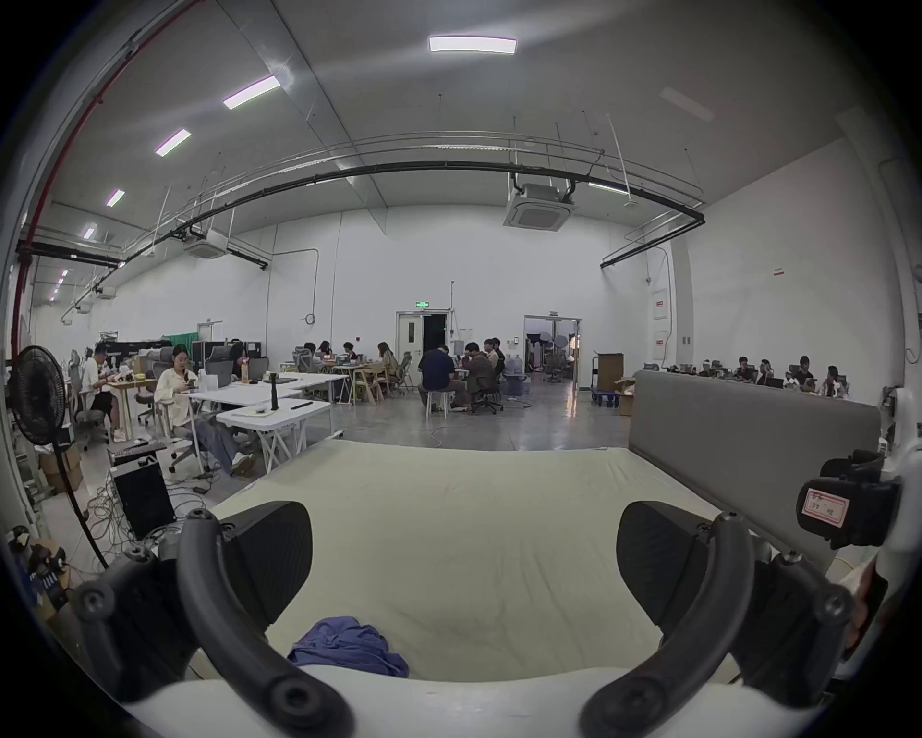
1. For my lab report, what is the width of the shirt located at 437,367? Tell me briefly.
Approximately 0.54 m.
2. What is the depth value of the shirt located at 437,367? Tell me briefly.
Somewhere near 4.05 m.
